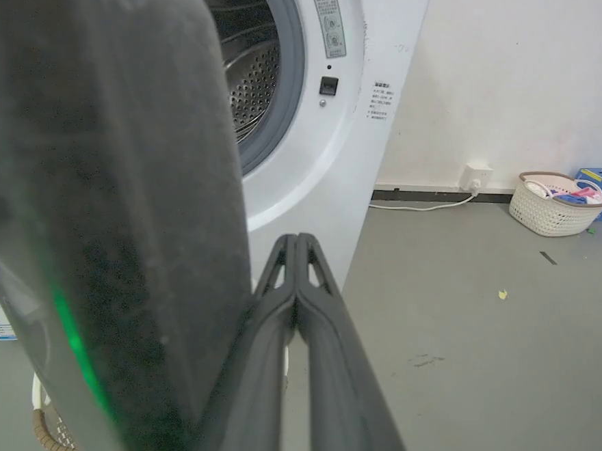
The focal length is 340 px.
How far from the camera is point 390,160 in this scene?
44.07 inches

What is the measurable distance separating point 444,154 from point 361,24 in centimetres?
87.9

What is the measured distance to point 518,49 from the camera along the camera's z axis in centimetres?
97.1

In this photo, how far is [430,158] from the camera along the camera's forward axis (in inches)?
45.33

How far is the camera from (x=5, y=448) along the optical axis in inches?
17.76

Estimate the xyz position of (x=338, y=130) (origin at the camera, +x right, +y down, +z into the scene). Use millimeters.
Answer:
(52, -132, 461)

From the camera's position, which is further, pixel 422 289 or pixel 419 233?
pixel 419 233

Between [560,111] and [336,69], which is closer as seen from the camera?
[336,69]

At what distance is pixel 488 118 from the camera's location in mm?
1097

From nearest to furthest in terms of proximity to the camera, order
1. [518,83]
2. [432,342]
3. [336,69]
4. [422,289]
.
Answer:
1. [336,69]
2. [432,342]
3. [422,289]
4. [518,83]

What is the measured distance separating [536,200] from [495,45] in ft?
1.795

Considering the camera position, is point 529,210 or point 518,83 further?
point 529,210

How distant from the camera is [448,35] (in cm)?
91.7

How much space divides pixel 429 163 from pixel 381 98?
0.809 meters

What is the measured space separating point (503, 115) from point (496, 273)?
1.787 ft

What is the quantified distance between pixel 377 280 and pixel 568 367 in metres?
0.456

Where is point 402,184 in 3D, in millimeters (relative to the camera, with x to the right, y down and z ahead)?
(362, -144, 1188)

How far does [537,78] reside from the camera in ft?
3.394

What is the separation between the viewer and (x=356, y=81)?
42.8cm

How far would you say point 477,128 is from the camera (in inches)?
43.81

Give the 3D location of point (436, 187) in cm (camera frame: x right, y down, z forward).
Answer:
(50.0, -13.9, 122.1)

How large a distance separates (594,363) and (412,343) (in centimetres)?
43.9

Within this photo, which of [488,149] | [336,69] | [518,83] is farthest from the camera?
[488,149]
